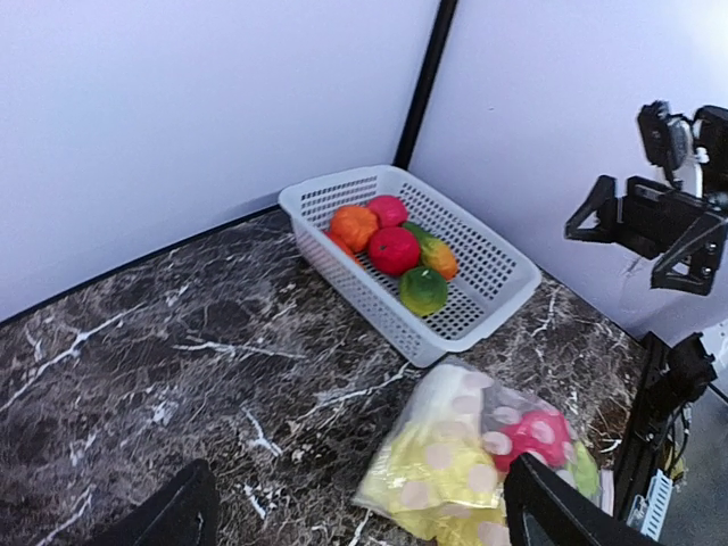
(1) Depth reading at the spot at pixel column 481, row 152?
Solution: 82.1 cm
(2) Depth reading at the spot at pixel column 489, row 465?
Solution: 30.5 cm
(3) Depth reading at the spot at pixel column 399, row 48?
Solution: 72.2 cm
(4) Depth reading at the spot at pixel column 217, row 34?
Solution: 44.7 cm
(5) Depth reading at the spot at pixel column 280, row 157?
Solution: 68.0 cm
